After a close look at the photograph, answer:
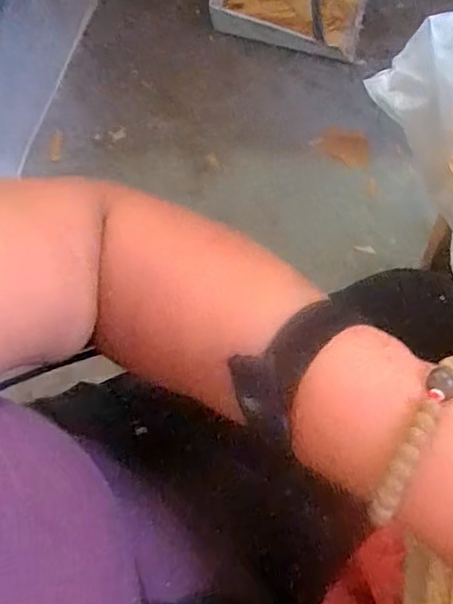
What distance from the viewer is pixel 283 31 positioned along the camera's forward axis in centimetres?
96.6

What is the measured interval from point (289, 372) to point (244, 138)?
0.77m

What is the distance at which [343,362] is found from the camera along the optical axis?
0.841 feet

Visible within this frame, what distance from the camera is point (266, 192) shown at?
3.052ft

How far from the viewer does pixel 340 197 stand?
2.931 ft

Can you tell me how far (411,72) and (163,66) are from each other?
75.0cm

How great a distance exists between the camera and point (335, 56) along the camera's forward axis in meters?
0.95

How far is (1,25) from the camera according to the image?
1.11 meters

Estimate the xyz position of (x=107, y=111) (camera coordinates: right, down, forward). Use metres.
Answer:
(-0.228, -0.369, 1.062)

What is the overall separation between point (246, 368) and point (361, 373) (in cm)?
5.1

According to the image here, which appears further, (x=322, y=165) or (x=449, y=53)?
(x=322, y=165)

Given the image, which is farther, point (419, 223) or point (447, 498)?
point (419, 223)

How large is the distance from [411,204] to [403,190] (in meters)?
0.03

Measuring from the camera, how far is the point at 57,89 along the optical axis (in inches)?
41.38

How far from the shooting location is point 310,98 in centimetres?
95.0

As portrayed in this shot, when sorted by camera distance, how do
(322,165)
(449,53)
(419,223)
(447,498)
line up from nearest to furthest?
(447,498)
(449,53)
(419,223)
(322,165)

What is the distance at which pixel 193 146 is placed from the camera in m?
0.99

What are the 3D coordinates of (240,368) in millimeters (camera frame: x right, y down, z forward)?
(8, 26, 264)

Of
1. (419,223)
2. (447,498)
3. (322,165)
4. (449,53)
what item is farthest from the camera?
(322,165)

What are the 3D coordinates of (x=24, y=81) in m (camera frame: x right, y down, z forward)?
(-0.397, -0.438, 1.093)

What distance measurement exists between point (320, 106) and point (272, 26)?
7.32 inches

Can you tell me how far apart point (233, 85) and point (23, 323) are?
2.739ft
